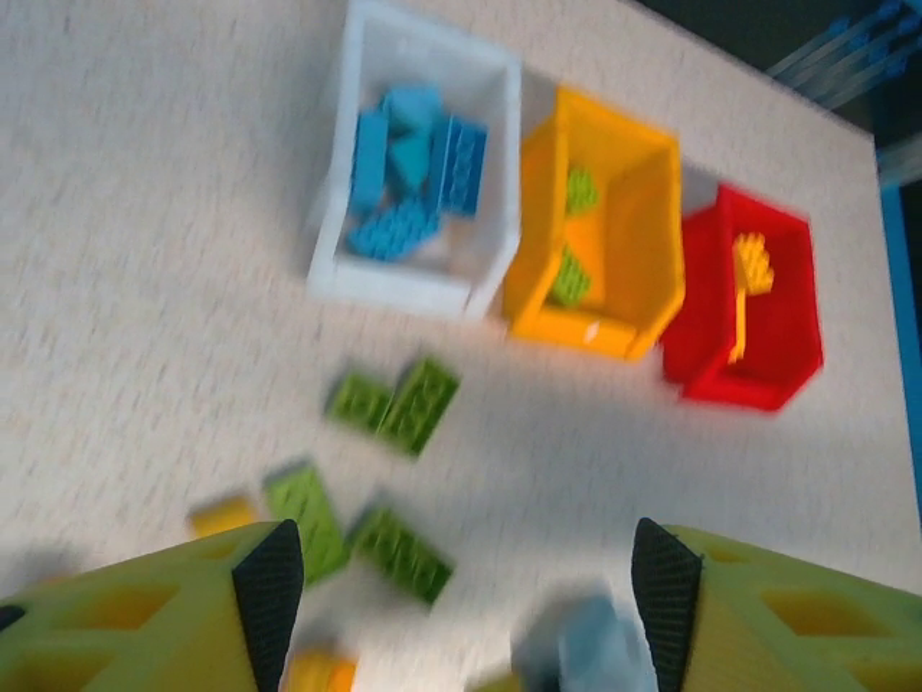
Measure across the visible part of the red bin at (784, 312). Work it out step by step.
Real span ≈ 17.9 cm
Opposite edges: (731, 405), (770, 203)
Apparent span = √((770 − 731)² + (405 − 203)²) = 206 px
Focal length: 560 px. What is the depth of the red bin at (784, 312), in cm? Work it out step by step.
Depth = focal length × real span / apparent span = 560 × 17.9 / 206 = 48.7 cm
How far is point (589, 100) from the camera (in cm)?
40.6
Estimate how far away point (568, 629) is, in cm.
19.1
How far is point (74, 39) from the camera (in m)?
0.331
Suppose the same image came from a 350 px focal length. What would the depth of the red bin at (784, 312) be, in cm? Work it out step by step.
Depth = focal length × real span / apparent span = 350 × 17.9 / 206 = 30.4 cm
